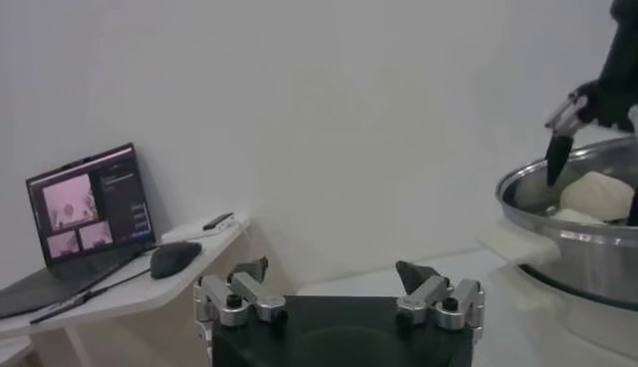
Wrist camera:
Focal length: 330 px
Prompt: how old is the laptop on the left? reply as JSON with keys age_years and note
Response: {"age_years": null, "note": "can't tell the laptop's age from a photo"}

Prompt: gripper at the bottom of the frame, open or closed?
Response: It's open, with its two fingers wide apart.

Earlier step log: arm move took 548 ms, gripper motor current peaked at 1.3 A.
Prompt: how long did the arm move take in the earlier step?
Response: 548 ms

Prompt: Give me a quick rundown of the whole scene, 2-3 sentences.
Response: A white shelf on the left holds a laptop, a black mouse and a few small items against a plain pale wall. On the right, a round metal pot with light handles holds pale, rounded items, and a dark robot arm reaches in over it. The camera's own gripper is at the bottom edge.

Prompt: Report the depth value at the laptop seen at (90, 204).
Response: 82 cm

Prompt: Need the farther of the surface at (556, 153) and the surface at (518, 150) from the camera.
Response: The surface at (518, 150)

